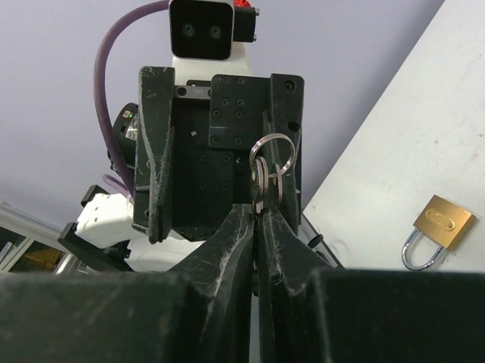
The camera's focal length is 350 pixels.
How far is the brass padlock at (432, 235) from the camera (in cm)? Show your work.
Actual size ≈ 6.0 cm
Endpoints: (414, 222), (451, 249)
Size in the image = √((451 − 414)² + (249 − 222)²) = 46 px
Depth = focal length × actual size ÷ size in the image = 350 × 6.0 ÷ 46 = 45.7 cm
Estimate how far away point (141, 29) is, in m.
0.640
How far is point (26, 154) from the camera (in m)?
0.658
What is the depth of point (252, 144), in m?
0.225
